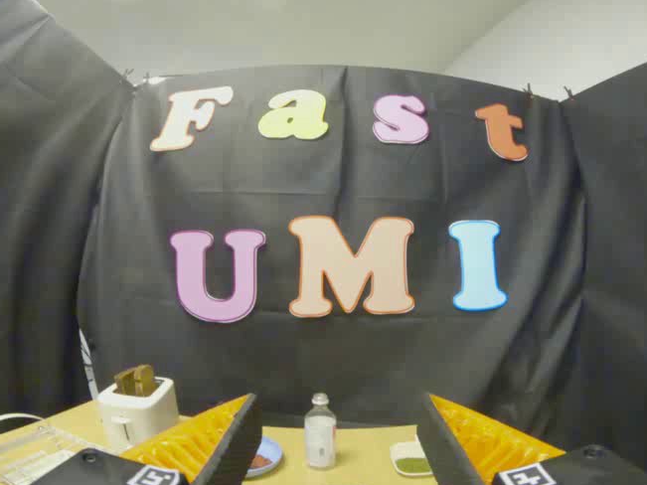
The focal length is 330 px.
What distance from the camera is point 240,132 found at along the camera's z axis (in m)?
1.068

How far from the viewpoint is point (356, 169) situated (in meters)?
1.001

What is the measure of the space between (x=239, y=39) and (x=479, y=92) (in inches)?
73.38

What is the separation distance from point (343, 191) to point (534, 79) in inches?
56.41

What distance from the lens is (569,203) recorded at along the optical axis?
2.978 feet

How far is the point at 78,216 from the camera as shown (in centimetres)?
96.2

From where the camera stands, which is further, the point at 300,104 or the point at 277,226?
the point at 300,104

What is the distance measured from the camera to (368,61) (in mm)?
2343

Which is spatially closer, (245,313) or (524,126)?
(245,313)

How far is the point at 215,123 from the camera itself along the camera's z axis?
108.9 centimetres

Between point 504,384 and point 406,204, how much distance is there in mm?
707

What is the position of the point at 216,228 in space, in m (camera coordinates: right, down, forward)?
(-0.332, -0.056, 0.972)

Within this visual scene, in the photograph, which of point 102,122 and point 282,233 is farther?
point 102,122

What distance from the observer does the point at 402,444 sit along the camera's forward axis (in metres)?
0.585

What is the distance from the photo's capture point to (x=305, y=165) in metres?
1.015

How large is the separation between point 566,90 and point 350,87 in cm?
104.0

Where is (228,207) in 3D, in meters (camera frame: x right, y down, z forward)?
(-0.299, -0.130, 0.988)

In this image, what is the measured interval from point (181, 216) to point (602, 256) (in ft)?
4.614

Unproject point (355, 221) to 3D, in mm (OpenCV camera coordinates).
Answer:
(93, -73, 957)

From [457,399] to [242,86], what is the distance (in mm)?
1469

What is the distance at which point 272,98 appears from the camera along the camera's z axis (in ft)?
3.617
